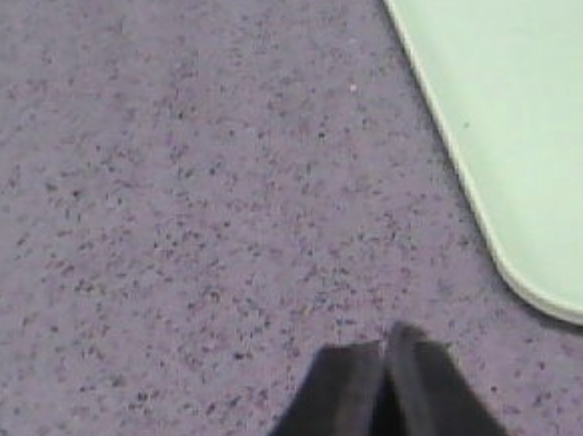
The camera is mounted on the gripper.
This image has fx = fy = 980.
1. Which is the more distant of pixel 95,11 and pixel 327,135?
pixel 95,11
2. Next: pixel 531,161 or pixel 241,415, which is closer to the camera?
pixel 241,415
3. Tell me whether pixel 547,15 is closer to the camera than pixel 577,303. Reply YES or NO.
NO
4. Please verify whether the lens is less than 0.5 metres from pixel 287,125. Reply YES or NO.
YES
